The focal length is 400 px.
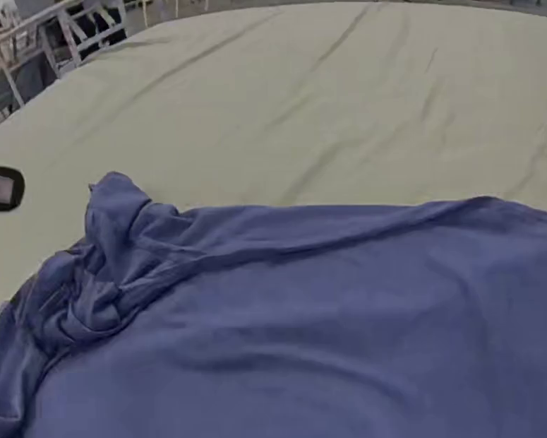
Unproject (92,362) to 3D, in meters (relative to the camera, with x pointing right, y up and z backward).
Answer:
(-0.162, -0.114, -0.317)

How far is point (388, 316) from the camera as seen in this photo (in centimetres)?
27.9

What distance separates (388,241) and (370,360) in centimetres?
11.8

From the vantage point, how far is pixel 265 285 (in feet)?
1.086

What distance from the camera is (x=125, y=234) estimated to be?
1.322 ft

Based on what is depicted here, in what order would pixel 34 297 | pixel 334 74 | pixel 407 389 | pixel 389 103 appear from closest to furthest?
pixel 407 389 → pixel 34 297 → pixel 389 103 → pixel 334 74

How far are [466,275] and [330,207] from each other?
0.152 m

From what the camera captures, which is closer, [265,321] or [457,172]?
[265,321]

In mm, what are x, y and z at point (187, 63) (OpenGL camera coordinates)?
(-220, 371, -932)

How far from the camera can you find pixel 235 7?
4585 millimetres

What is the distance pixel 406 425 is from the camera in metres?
0.218

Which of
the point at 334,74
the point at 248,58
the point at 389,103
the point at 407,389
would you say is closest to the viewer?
the point at 407,389

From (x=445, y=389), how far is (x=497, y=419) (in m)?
0.041

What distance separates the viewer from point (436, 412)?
219mm

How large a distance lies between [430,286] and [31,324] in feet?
1.204

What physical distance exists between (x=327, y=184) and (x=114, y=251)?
229mm

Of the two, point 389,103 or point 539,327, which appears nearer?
point 539,327

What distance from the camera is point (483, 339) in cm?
24.6

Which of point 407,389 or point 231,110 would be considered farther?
point 231,110

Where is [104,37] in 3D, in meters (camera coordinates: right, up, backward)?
(-0.913, 0.939, -1.889)

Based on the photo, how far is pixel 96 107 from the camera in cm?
87.0

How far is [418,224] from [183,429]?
26.0cm

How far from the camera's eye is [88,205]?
1.424 feet
